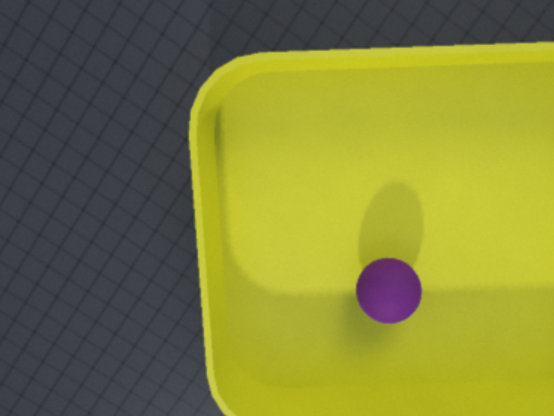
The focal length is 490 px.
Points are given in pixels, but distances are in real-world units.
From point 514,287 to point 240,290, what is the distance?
12.0 centimetres

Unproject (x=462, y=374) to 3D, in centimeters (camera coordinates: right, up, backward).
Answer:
(8.4, -7.5, -21.5)

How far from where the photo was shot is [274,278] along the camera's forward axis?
214 mm

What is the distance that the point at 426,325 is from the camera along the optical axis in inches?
8.39

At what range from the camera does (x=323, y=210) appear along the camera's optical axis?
20.8 centimetres

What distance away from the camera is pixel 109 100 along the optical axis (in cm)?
21.0

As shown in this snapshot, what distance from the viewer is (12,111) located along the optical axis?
21.4cm

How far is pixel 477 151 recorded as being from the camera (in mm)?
200

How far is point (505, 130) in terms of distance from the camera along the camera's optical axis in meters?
0.20

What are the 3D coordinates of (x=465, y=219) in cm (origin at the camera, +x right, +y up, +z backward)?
(8.0, -0.5, -20.5)

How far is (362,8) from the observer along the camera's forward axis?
0.648 feet

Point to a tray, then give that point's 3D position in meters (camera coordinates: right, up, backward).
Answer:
(451, 193), at (0.074, 0.006, -0.203)

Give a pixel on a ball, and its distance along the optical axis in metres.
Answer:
[389,290], 0.185 metres

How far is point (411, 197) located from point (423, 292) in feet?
0.14

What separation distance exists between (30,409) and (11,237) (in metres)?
0.08
